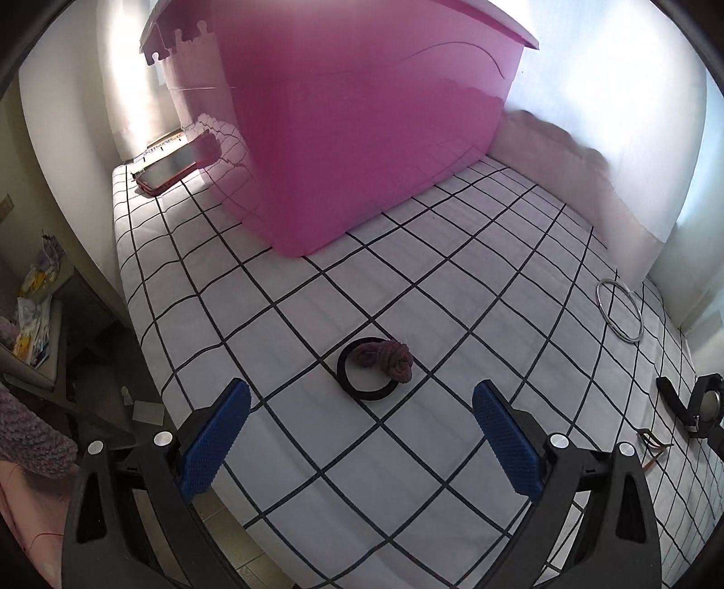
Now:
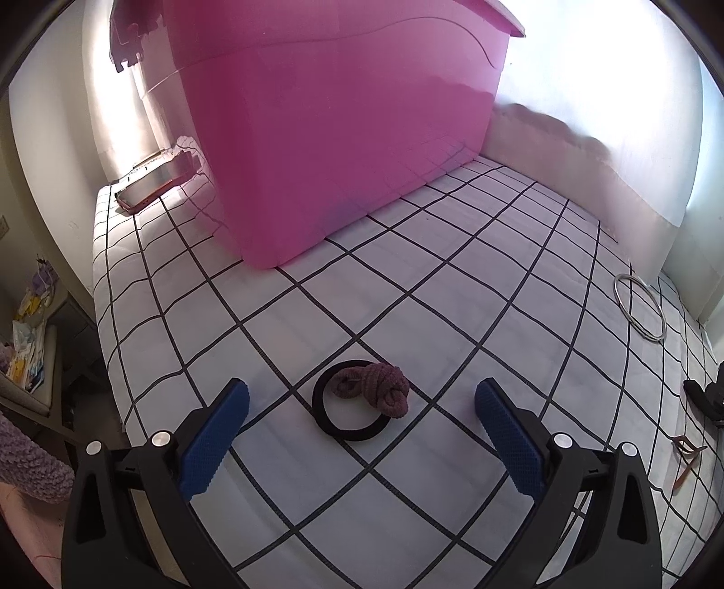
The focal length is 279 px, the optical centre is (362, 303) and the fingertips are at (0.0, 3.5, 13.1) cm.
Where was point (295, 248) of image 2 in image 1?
[320, 241]
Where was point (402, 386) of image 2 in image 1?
[408, 358]
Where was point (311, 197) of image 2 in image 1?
[339, 199]
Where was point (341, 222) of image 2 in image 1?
[360, 219]
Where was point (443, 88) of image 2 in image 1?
[458, 100]
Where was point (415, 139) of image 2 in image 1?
[429, 147]
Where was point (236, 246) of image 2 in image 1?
[271, 237]
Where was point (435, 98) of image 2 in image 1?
[449, 106]
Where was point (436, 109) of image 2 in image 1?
[450, 119]
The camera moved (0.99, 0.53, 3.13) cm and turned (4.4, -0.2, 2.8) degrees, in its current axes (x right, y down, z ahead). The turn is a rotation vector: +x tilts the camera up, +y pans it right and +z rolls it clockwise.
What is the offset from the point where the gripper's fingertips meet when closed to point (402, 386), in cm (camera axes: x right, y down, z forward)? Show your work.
In image 1: (408, 358)
Lens distortion: small
Corrected for the turn = (408, 358) rotated by (-4.4, 0.2, -2.8) degrees = (413, 378)
Shift in x = 413 - 402 = 11 px
Pixels from centre = 413 - 362 = 51 px
Depth = (focal length * move right - pixels from centre * move ahead) / shift = (279 * 0.99 - 51 * 3.13) / 11 = (276.21 - 159.63) / 11 = 116.58 / 11 = 10.6 cm
Right of the camera = (x - centre x) * depth / focal length = (402 - 362) * 10.6 / 279 = 1.5 cm
Down from the camera = (y - centre y) * depth / focal length = (386 - 303) * 10.6 / 279 = 3.2 cm
From the fingertips = (right, down, depth) - fingertips = (1.5, 3.2, 10.6) - (0.0, 3.5, 13.1) = (1.5, -0.3, -2.5) cm
If I closed now, would that point be between the fingertips? yes
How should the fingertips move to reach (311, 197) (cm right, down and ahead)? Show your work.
In image 1: (339, 199)
Lens distortion: small
Corrected for the turn = (339, 199) rotated by (-4.4, 0.2, -2.8) degrees = (336, 224)
Shift in y = 224 - 197 = 27 px
Pixels from centre = 224 - 303 = -79 px
Depth = (focal length * move down - pixels from centre * move ahead) / shift = (279 * 0.53 - (-79) * 3.13) / 27 = (147.87 - (-247.27)) / 27 = 395.14 / 27 = 14.6 cm
Right of the camera ~ -2.8 cm
Down from the camera ~ -5.9 cm
From the fingertips = (right, down, depth) - fingertips = (-2.8, -5.9, 14.6) - (0.0, 3.5, 13.1) = (-2.8, -9.4, 1.5) cm
If I closed now, would that point be between the fingertips? no
